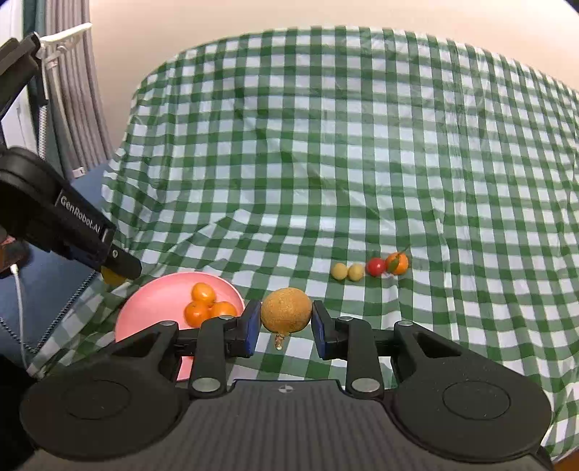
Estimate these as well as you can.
**Kindly provide the distance between the pink plate at (145, 308) and the tan round fruit at (286, 310). (in millimetres) Number only.**
341

**How far off is the pink plate at (145, 308) from whoever took this picture in millimetres? Number only.**
379

**The point at (181, 137) or the tan round fruit at (286, 310), farther from camera?**
point at (181, 137)

**Estimate the distance between the camera and the point at (369, 141). (in millimetres) Number only.**
558

